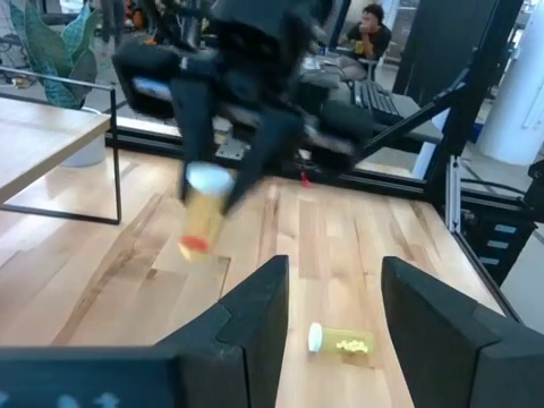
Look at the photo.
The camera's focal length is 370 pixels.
Q: Could you check which is nearer to the camera, the bottle seen at column 201, row 213 or the surface at column 542, row 39?
1) the surface at column 542, row 39 2) the bottle seen at column 201, row 213
A: 2
Q: Report the point-to-point distance between the bottle seen at column 201, row 213 and the surface at column 16, row 215.
1) 56.7 cm 2) 37.1 cm 3) 86.8 cm
A: 2
Q: Guess how far the surface at column 350, row 288 is from the lens.
1) 45.2 cm 2) 113.3 cm 3) 179.5 cm 4) 71.6 cm
A: 1
